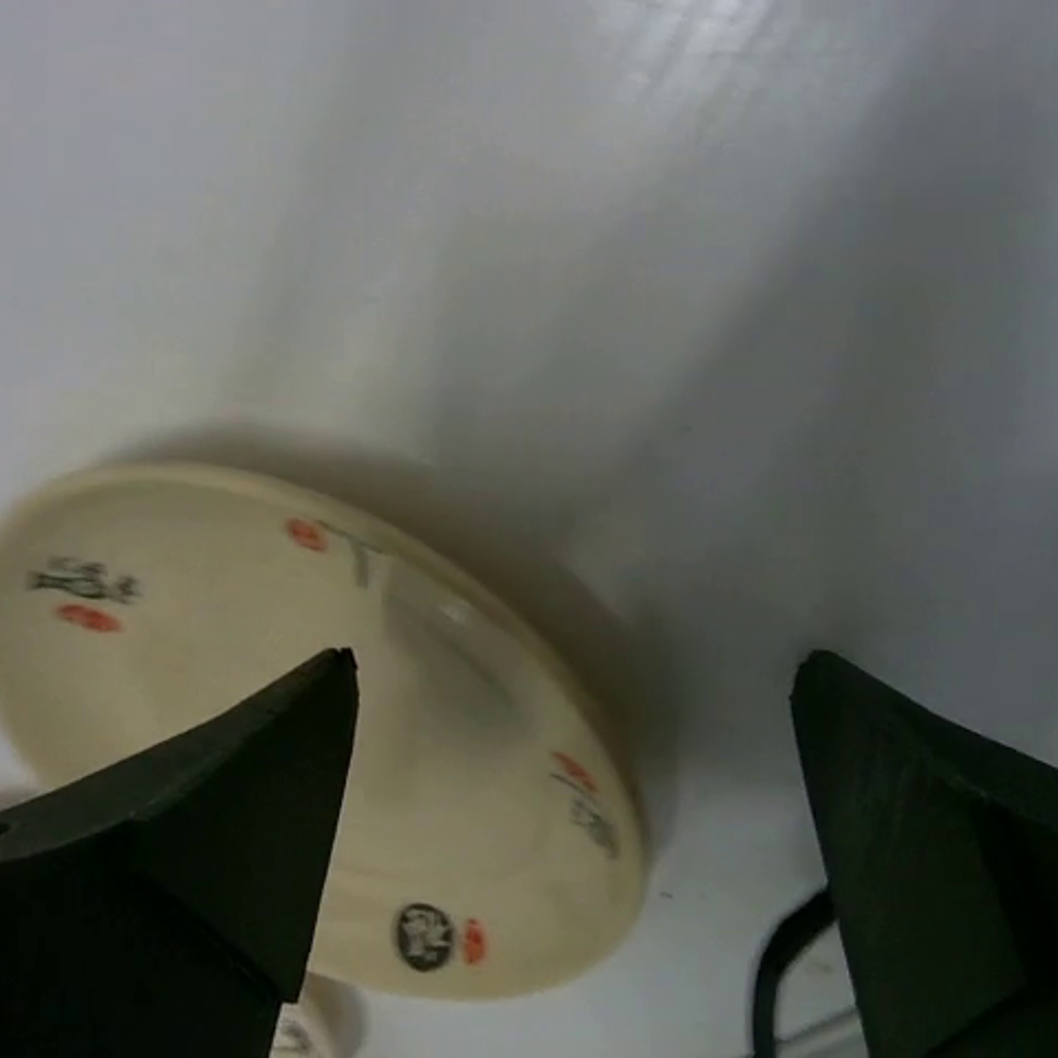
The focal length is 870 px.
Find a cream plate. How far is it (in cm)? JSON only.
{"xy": [142, 596], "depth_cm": 17.3}
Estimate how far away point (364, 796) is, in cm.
19.1
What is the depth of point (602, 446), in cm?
12.9
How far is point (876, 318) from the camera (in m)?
0.109
